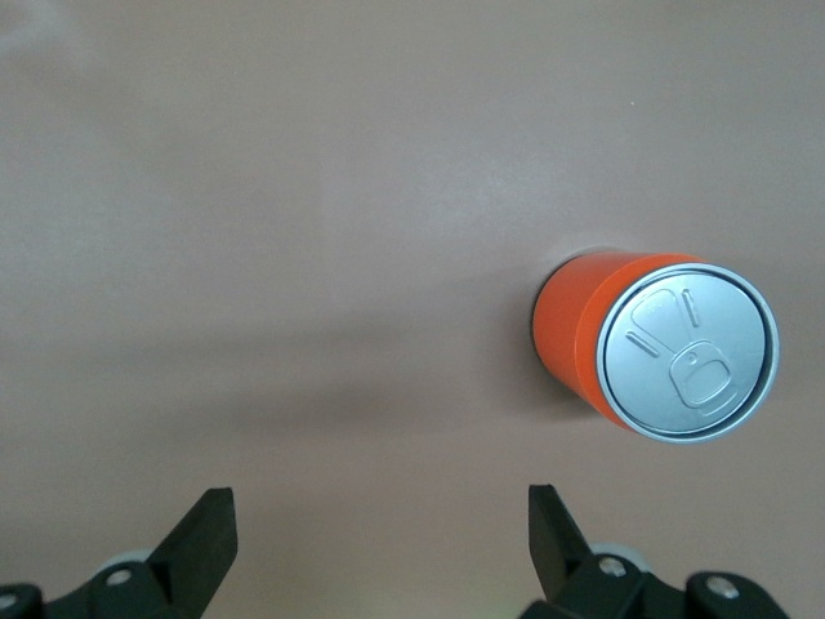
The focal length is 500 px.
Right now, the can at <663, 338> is 14.3 in from the gripper tips.
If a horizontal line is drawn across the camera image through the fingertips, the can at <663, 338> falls above it.
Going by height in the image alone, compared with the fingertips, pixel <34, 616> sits lower.
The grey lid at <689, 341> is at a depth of 17.4 in.
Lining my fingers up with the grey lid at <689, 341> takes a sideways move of 10.1 in to the right.
